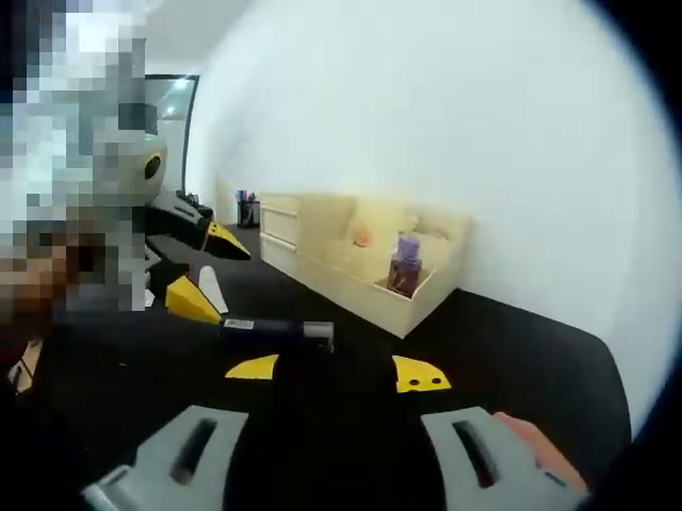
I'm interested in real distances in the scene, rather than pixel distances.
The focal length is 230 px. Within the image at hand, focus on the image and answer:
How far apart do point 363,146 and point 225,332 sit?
0.47 m

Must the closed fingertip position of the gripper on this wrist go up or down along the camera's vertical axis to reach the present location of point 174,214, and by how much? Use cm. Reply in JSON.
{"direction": "up", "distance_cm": 9.5}

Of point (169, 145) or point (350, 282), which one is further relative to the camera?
point (169, 145)

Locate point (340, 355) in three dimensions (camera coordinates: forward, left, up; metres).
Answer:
(0.216, -0.002, -0.104)

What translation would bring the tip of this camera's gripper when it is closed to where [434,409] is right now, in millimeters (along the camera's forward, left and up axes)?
(-69, -21, 2)

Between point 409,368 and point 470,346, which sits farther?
point 470,346

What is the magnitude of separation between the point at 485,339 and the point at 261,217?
0.45 m

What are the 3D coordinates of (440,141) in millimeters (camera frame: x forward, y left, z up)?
(362, -196, 219)

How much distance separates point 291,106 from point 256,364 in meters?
0.78

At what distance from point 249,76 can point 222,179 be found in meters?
0.61

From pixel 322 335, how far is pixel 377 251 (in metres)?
0.19

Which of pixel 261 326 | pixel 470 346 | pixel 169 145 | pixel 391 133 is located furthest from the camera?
pixel 169 145

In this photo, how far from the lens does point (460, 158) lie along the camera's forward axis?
344 millimetres

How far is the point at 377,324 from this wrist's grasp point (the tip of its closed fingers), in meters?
0.15

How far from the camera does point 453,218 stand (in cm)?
35.7

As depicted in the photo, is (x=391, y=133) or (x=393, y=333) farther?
(x=391, y=133)

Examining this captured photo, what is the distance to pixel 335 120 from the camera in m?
0.52

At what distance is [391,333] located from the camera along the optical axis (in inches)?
10.11

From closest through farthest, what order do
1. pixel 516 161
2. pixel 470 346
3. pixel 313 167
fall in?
pixel 470 346 → pixel 516 161 → pixel 313 167

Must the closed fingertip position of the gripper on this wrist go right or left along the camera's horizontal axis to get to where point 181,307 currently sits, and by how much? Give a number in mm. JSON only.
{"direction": "left", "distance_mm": 127}

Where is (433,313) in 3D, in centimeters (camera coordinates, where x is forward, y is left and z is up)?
(30.6, -14.1, -8.8)

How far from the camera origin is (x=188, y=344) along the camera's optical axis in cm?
19.0

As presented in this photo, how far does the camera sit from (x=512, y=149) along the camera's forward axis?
0.27 m

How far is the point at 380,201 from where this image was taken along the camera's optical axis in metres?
0.40

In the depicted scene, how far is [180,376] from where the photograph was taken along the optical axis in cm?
14.6

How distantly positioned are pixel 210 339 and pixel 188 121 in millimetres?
2648

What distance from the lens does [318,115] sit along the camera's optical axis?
1.830 ft
